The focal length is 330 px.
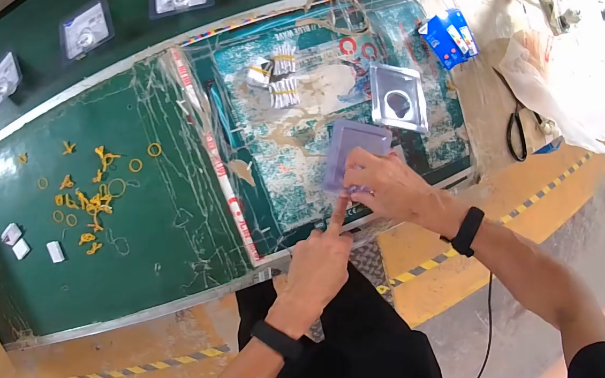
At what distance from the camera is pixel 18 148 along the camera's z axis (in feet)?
1.334

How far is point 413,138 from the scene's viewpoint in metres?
0.545

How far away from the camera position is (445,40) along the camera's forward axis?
0.498m

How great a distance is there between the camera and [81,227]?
452 mm

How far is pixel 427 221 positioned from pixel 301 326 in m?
0.210

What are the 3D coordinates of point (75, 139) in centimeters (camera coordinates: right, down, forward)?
(-36.0, -7.9, 43.1)

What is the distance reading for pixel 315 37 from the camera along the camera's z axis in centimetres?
48.4

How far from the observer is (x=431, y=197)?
411 mm

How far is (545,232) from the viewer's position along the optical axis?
166.4cm

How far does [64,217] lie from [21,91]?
9.65 inches

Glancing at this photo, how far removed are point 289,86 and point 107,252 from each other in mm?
396

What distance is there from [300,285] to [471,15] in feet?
1.954

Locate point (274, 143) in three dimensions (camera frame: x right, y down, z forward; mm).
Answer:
(-42, -70, 498)

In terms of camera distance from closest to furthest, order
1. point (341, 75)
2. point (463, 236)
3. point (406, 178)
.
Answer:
point (463, 236) → point (406, 178) → point (341, 75)

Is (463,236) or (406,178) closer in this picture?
(463,236)

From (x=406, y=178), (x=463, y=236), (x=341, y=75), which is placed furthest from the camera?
(x=341, y=75)

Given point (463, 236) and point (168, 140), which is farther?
point (168, 140)

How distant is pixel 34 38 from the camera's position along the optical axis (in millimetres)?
394

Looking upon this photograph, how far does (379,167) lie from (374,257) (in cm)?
105.0

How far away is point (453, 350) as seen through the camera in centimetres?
174.9

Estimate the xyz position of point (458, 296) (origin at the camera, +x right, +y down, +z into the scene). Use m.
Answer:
(0.879, 0.587, 1.610)

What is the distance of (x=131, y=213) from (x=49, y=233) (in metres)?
0.170
